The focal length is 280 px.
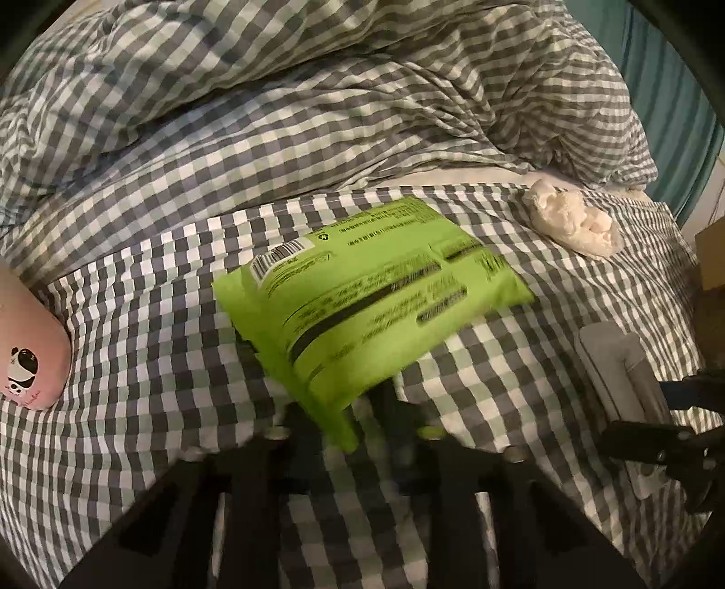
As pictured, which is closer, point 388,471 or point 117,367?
point 388,471

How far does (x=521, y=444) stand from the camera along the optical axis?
0.339ft

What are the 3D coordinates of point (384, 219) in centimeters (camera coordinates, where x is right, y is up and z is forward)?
(1.6, 4.5, 13.4)

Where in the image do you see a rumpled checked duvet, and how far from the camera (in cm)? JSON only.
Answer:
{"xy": [317, 100], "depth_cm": 15.7}

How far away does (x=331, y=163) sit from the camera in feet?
0.617

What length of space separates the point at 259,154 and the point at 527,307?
0.198m

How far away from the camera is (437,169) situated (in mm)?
231

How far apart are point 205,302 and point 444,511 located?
0.148 metres

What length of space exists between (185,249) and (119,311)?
65 millimetres

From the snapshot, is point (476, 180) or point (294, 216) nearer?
point (294, 216)

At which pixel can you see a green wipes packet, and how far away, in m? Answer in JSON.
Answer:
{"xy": [363, 308], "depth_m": 0.104}

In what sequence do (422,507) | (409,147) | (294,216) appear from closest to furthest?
(422,507) → (294,216) → (409,147)

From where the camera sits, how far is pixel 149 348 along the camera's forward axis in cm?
12.6

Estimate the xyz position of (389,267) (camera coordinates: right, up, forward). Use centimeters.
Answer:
(1.5, 1.8, 11.5)

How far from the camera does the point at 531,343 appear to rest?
5.25 inches

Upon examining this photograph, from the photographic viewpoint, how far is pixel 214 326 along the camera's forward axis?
0.134 m

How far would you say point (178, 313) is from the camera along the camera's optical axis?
5.45 inches

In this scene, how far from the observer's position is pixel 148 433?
3.92 inches

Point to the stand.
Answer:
[621,372]

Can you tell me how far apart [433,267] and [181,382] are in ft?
0.432
